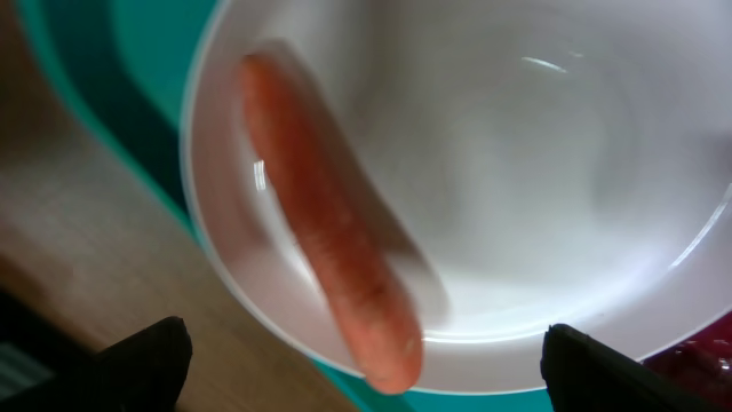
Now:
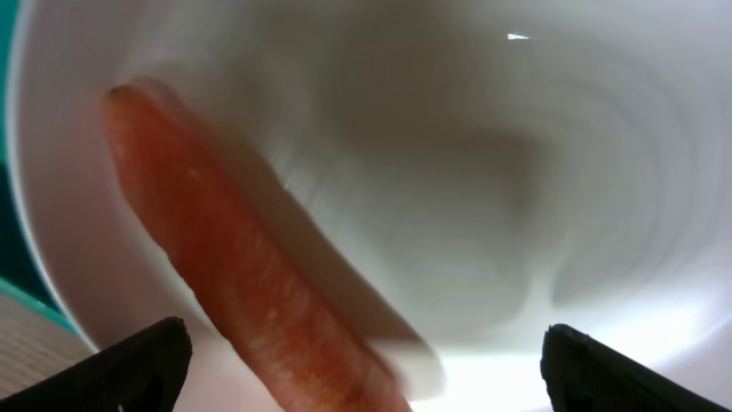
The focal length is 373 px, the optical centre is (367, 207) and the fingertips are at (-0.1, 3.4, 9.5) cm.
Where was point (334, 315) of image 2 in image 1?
[361, 228]
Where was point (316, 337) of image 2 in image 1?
[353, 243]
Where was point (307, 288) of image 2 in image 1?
[347, 207]
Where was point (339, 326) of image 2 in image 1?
[367, 238]
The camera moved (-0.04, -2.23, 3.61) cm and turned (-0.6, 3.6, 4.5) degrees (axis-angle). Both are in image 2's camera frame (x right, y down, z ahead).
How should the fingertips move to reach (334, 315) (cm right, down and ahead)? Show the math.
Same point in image 1: (361, 228)
Lens distortion: small
With the camera's turn undone = (361, 228) rotated by (0.6, -3.6, -4.5) degrees = (339, 225)
Shift in y = 225 - 315 = -90 px
Pixels from centre = 225 - 207 = 18 px
Depth = (focal length * move down - pixels from centre * move ahead) / shift = (373 * (-2.23) - 18 * 3.61) / (-90) = (-831.79 - 64.98) / (-90) = -896.77 / (-90) = 10.0 cm
Right of the camera = (x - centre x) * depth / focal length = (334 - 367) * 10.0 / 373 = -0.9 cm
Down from the camera = (y - centre y) * depth / focal length = (315 - 207) * 10.0 / 373 = 2.9 cm
From the fingertips = (right, down, depth) - fingertips = (-0.9, 2.9, 10.0) - (-0.1, 3.4, 9.5) = (-0.8, -0.5, 0.5) cm
Would closing now pinch that exact spot? maybe
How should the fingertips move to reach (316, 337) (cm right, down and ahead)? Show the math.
Same point in image 1: (353, 243)
Lens distortion: small
With the camera's turn undone = (353, 243) rotated by (0.6, -3.6, -4.5) degrees = (332, 241)
Shift in y = 241 - 337 = -96 px
Pixels from centre = 241 - 207 = 34 px
Depth = (focal length * move down - pixels from centre * move ahead) / shift = (373 * (-2.23) - 34 * 3.61) / (-96) = (-831.79 - 122.74) / (-96) = -954.53 / (-96) = 9.9 cm
Right of the camera = (x - centre x) * depth / focal length = (316 - 367) * 9.9 / 373 = -1.4 cm
Down from the camera = (y - centre y) * depth / focal length = (337 - 207) * 9.9 / 373 = 3.5 cm
From the fingertips = (right, down, depth) - fingertips = (-1.4, 3.5, 9.9) - (-0.1, 3.4, 9.5) = (-1.3, 0.1, 0.4) cm
Would closing now pinch that exact spot? yes
